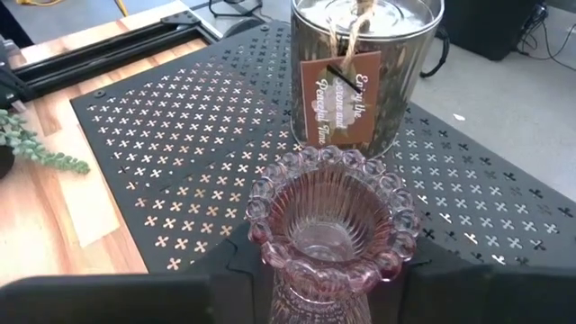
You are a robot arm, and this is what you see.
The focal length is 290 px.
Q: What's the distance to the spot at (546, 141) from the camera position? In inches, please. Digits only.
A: 57.2
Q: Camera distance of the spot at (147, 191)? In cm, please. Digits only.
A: 18.0
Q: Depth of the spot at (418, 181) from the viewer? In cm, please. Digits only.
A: 18.0
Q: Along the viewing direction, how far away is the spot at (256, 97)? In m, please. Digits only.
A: 0.233
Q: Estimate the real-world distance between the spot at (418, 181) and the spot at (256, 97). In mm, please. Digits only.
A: 134
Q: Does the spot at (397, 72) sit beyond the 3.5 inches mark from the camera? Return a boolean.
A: true
